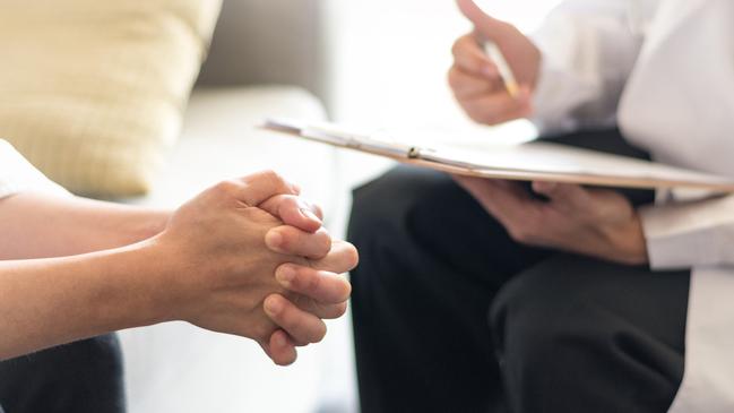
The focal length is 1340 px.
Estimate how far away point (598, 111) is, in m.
1.421
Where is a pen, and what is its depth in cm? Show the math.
Pixel: (502, 68)
Edges: (488, 41), (517, 95)
Size in the image = √((517 − 488)² + (95 − 41)²) = 61 px
Real size ≈ 6.5 cm
Depth = focal length × real size / size in the image = 1340 × 6.5 / 61 = 142.8 cm
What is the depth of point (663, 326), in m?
1.171
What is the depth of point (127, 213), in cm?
116.0
